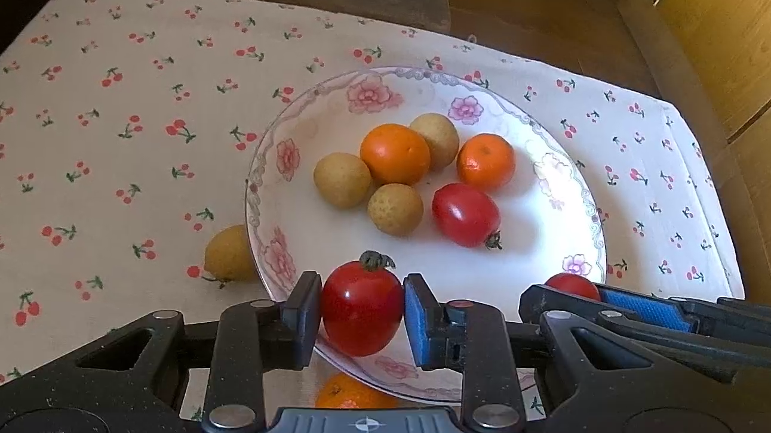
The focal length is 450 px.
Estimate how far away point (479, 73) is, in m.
0.31
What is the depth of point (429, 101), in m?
0.26
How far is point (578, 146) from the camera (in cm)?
30.0
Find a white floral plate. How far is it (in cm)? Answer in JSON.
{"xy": [559, 160], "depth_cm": 24.4}
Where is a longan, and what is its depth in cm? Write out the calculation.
Pixel: (228, 256)
Endpoints: (220, 231), (233, 281)
Span in the image = √((233 − 220)² + (281 − 231)²) = 52 px
Actual span ≈ 2.3 cm
Depth = focal length × actual span ÷ span in the image = 450 × 2.3 ÷ 52 = 19.9 cm
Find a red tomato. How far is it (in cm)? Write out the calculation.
Pixel: (465, 214)
Endpoints: (432, 199), (496, 231)
Span in the image = √((496 − 432)² + (231 − 199)²) = 72 px
Actual span ≈ 3.6 cm
Depth = focal length × actual span ÷ span in the image = 450 × 3.6 ÷ 72 = 22.5 cm
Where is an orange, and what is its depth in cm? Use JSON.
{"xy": [347, 393], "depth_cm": 15.6}
